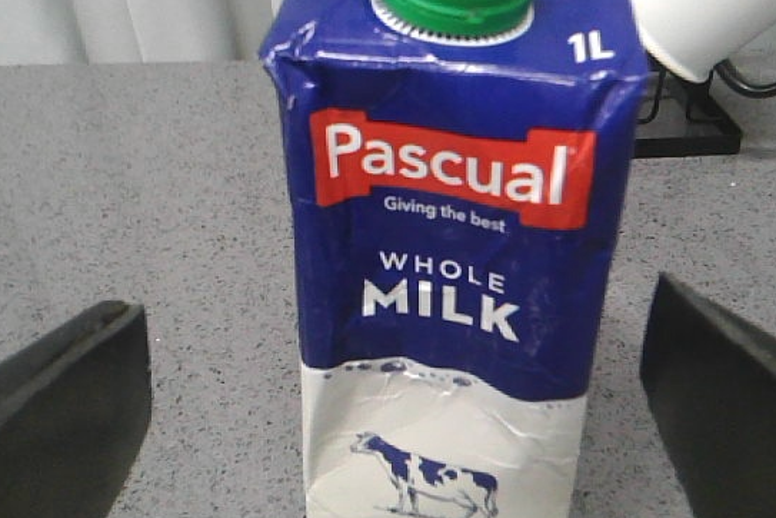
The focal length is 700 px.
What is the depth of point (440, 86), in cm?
12.7
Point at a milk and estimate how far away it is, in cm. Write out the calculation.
Location: (455, 231)
Endpoints: (293, 220), (619, 220)
Size in pixels = 619 - 293 = 326 px
Real size ≈ 6.6 cm
Depth = focal length × real size / size in pixels = 700 × 6.6 / 326 = 14.2 cm
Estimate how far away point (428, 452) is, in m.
0.18
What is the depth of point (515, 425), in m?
0.17
